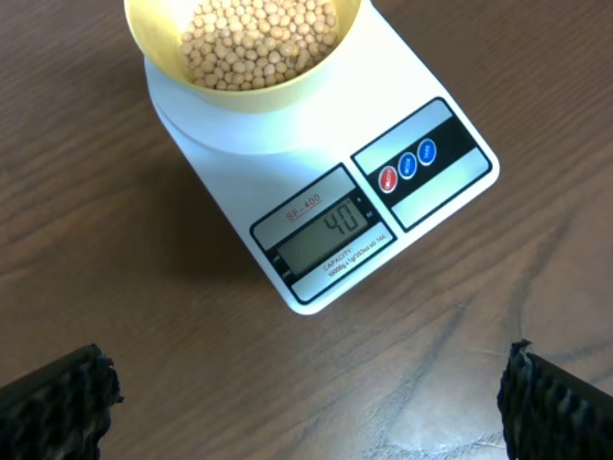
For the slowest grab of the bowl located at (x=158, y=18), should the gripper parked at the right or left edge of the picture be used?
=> Right
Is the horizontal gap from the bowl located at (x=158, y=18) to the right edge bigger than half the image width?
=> Yes
